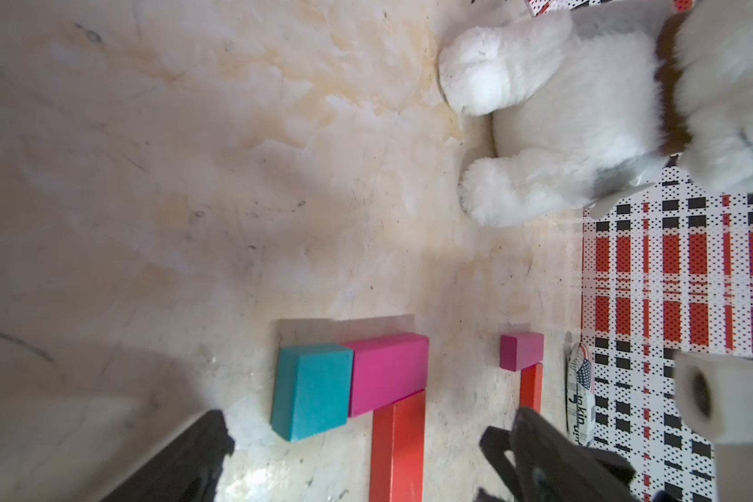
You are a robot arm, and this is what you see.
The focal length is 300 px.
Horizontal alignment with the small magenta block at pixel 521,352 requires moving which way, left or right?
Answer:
Right!
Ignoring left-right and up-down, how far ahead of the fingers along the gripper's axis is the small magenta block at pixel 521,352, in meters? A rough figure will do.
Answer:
About 0.16 meters.
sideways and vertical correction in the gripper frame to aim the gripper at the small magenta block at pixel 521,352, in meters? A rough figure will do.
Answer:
Right by 0.15 meters, down by 0.12 meters.
